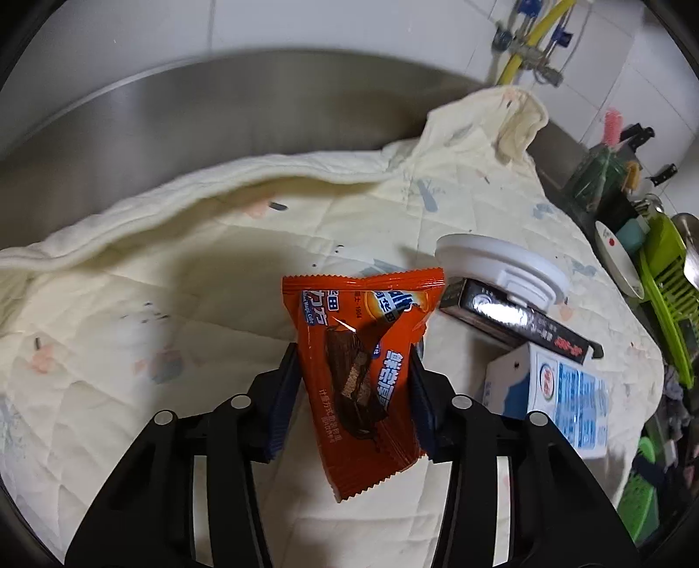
### Can you tell how far the quilted cloth @ <174, 284> is from the camera? Reply in plain English.
From the lens, the quilted cloth @ <174, 284> is about 5.5 inches away.

### Can you tell how far the milk carton @ <563, 401> is from the camera? Reply in plain English.
From the lens, the milk carton @ <563, 401> is about 4.3 inches away.

### Can you tell how far the point at <399, 417> is from the camera? Reply in plain English.
From the lens, the point at <399, 417> is about 3.6 inches away.

### Can you tell how far the point at <369, 312> is from the camera? Reply in plain English.
From the lens, the point at <369, 312> is about 4.4 inches away.

### Can you tell how far the point at <376, 302> is from the camera? Reply in plain English.
From the lens, the point at <376, 302> is about 4.5 inches away.

### Can you tell how far the point at <268, 158> is from the camera? Reply in plain English.
From the lens, the point at <268, 158> is about 5.8 inches away.

### Distance from camera to the point at <564, 346>: does it exceed 3 inches?
yes

### how far the point at <352, 283> from the quilted cloth @ <174, 284>
Reply in plain English.
distance from the point at <352, 283> to the quilted cloth @ <174, 284> is roughly 4.4 inches

